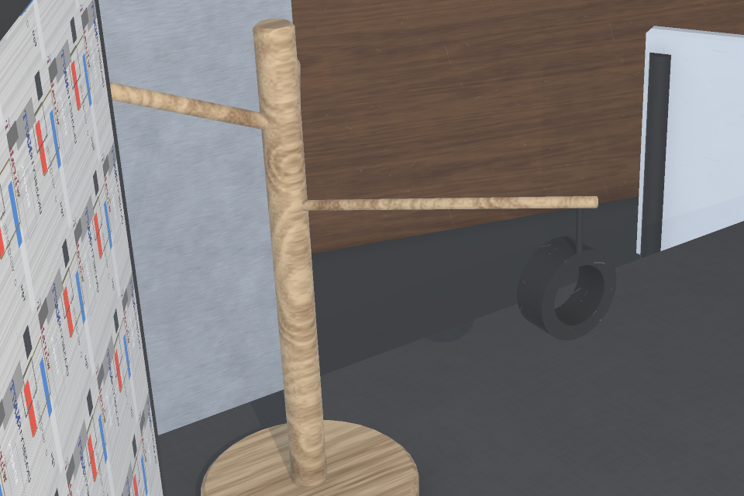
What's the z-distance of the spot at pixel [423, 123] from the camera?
306 cm.
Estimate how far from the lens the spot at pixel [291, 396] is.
77 cm.
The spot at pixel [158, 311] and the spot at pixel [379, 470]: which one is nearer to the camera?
The spot at pixel [379, 470].
